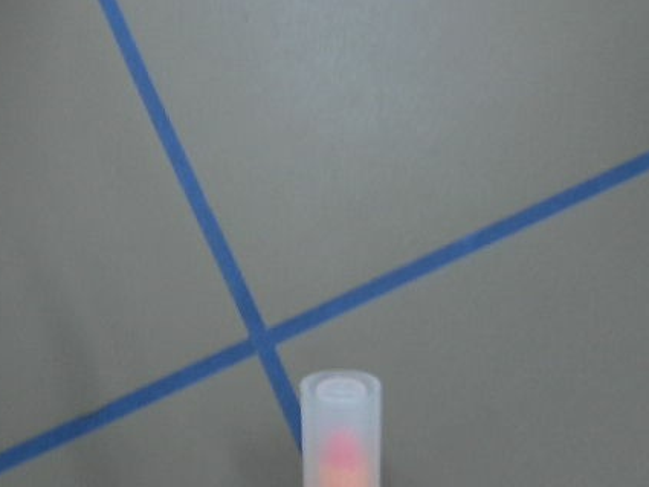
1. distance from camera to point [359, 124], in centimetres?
Around 39.7 centimetres.
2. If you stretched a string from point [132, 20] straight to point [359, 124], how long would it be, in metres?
Approximately 0.149 metres.
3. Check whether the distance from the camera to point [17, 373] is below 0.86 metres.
yes
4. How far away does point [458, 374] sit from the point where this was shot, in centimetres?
36.2 centimetres from the camera.
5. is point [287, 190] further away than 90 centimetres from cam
no
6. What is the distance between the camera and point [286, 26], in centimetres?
Somewhere near 41.2 centimetres.
